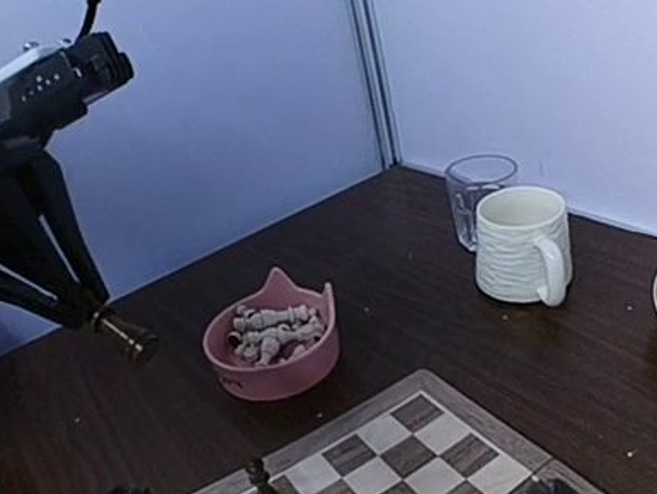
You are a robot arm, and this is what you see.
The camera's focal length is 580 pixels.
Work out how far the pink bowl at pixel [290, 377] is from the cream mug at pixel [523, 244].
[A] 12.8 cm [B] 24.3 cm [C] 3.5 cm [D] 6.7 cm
B

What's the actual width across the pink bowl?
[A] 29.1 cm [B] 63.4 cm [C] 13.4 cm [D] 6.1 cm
C

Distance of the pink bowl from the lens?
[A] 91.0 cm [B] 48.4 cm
B

